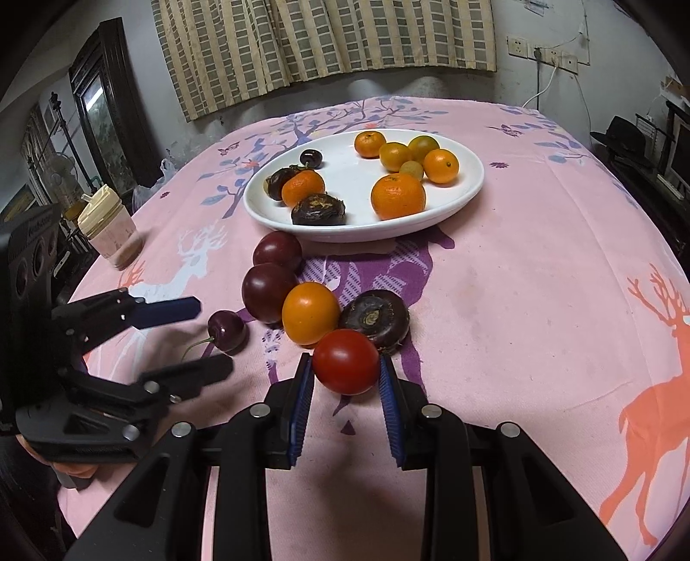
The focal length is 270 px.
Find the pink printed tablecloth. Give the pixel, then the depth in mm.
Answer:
(539,276), 160 mm

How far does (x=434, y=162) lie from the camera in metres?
0.229

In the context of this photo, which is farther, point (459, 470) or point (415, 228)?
point (415, 228)

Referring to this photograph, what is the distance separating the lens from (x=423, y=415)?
0.248 feet

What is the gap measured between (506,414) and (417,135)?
1.117 feet

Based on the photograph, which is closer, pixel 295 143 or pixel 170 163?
pixel 295 143

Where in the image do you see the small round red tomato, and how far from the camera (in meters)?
(346, 361), 0.107 meters

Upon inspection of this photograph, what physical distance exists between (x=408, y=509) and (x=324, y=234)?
175mm

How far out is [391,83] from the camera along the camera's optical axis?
0.802 meters

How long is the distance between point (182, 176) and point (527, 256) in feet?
2.152

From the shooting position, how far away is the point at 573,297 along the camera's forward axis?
0.461 ft

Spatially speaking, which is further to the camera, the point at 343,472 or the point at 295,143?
the point at 295,143

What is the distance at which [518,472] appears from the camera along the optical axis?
1.83 inches

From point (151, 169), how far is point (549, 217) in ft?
5.829

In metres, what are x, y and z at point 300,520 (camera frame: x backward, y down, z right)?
(-0.096, 0.114, -0.023)

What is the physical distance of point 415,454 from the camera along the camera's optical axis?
65mm

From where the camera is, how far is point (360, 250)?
21.1cm

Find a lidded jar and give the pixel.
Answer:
(110, 229)

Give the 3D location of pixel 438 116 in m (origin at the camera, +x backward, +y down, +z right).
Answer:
(-0.430, -0.361, 0.187)

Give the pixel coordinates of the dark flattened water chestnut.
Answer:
[375,319]

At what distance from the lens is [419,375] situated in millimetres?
140
